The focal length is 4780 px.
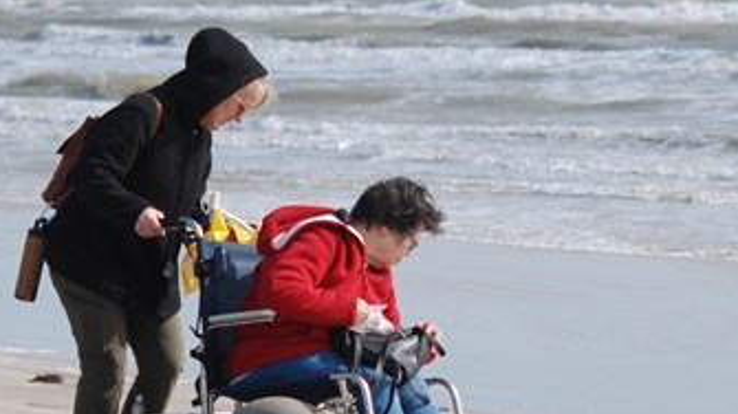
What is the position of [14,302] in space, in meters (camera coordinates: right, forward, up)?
(-1.75, 23.57, -0.47)

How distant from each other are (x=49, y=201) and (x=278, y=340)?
0.87m

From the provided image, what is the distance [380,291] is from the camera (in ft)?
40.9

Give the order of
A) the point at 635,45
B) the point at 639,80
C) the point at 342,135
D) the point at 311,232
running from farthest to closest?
the point at 635,45
the point at 639,80
the point at 342,135
the point at 311,232

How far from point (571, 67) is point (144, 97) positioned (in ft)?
195

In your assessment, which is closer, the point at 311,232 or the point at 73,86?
the point at 311,232

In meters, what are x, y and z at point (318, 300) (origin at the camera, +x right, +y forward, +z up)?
(-0.13, 11.87, -0.23)

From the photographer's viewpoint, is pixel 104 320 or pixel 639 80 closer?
pixel 104 320

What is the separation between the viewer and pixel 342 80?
69.3 metres

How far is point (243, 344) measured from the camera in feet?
40.6

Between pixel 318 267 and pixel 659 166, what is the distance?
3040cm

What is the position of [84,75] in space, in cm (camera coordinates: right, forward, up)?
(-434, 7292, 200)

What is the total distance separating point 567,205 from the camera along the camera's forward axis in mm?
34645

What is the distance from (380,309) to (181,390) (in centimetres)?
610

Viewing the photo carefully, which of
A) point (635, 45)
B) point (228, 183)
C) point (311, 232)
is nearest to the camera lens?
point (311, 232)

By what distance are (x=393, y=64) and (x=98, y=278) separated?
64.4m

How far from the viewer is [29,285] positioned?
1295 cm

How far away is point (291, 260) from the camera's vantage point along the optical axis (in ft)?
39.3

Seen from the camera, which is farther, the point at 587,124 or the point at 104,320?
the point at 587,124

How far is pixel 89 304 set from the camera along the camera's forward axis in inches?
503

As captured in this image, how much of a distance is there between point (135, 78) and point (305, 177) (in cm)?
3336

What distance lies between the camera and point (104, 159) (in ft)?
40.5

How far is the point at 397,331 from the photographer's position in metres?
12.0
